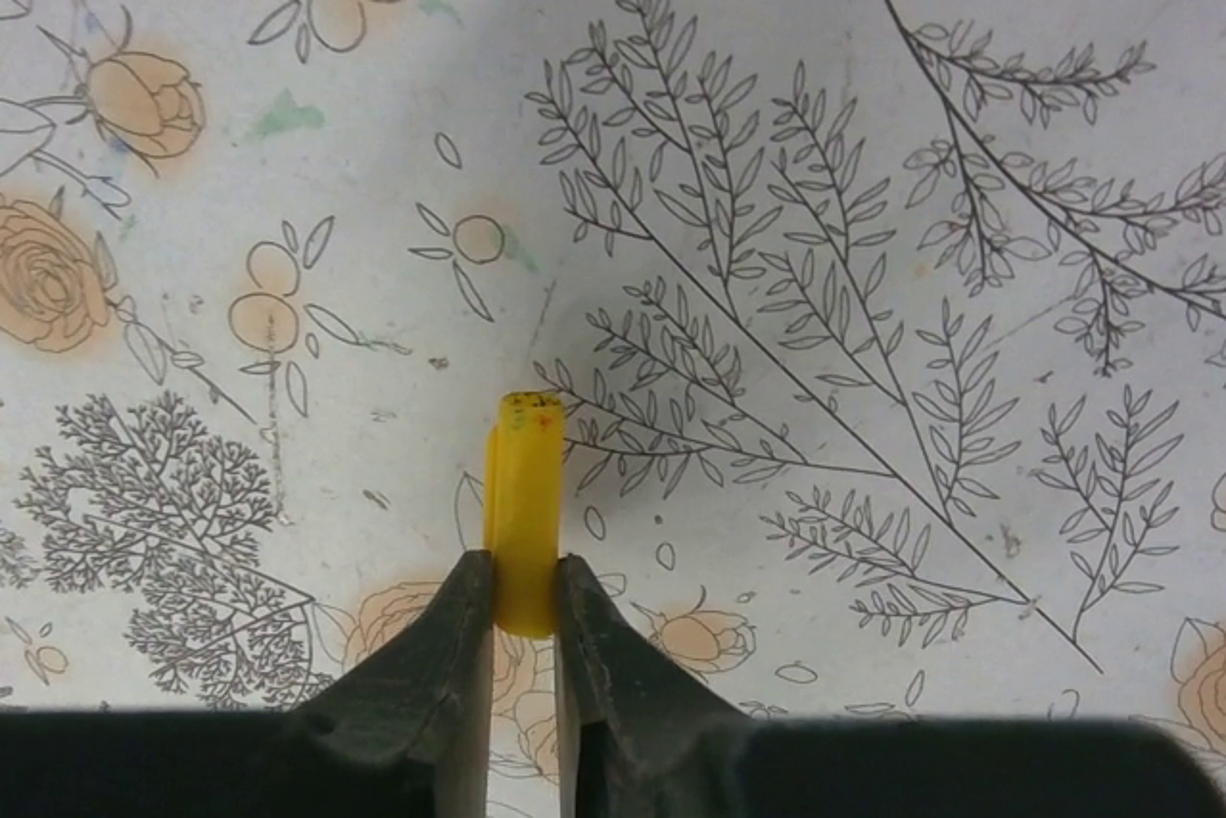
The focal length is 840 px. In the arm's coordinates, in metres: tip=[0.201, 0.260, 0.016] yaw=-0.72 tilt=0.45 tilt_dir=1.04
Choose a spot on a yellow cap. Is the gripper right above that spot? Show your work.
Yellow cap: pixel (530, 427)
Where the gripper would land: (524, 567)
Gap right in the image ≈ 0.001 m
Gap up in the image ≈ 0.029 m
Image right, in the arm's axes = (cos(yaw), sin(yaw)) = (cos(-0.72), sin(-0.72)) = (0.752, -0.659)
Image up, in the arm's axes = (-sin(yaw), cos(yaw)) = (0.659, 0.752)
Move = gap right × image right + gap up × image up = 0.001 × (0.752, -0.659) + 0.029 × (0.659, 0.752) = (0.020, 0.021) m
New position = tip + move = (0.201, 0.260) + (0.020, 0.021) = (0.221, 0.281) m
Distance to move = √(0.020² + 0.021²) = 0.029 m
Lined up (within 0.02 m)? 0.029 ≥ 0.02, so no
